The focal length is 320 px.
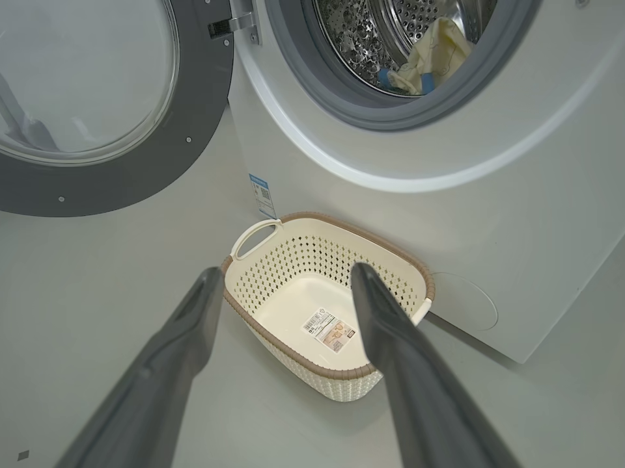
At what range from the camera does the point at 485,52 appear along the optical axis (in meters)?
0.284

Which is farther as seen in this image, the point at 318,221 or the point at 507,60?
the point at 318,221

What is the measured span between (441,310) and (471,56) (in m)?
0.348

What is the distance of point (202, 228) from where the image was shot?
2.561 feet

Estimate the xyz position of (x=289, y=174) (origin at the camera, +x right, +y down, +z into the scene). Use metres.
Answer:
(-0.045, -0.109, 0.581)

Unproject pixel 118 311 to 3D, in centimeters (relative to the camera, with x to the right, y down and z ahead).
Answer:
(-39.8, 15.9, 61.9)

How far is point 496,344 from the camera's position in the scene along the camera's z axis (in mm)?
461

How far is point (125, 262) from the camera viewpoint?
72.2cm

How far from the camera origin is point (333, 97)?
0.436 meters

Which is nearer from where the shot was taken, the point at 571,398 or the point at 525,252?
the point at 525,252

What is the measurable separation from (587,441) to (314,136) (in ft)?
1.764

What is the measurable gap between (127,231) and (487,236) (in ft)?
2.672

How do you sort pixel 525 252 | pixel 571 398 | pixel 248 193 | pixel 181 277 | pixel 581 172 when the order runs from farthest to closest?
pixel 248 193 → pixel 181 277 → pixel 571 398 → pixel 525 252 → pixel 581 172

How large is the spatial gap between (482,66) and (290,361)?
0.371 m

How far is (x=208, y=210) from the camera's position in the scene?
2.741 feet

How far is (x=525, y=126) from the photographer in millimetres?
295

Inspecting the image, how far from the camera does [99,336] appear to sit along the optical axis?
58.0cm

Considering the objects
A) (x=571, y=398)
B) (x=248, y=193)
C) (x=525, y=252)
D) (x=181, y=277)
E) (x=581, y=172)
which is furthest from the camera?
(x=248, y=193)

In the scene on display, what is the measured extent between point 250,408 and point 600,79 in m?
0.521

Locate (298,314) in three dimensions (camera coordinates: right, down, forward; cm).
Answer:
(-2.8, 14.2, 56.9)

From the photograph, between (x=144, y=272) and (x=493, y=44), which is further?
(x=144, y=272)

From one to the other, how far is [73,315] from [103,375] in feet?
0.631

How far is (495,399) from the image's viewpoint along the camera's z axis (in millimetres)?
447
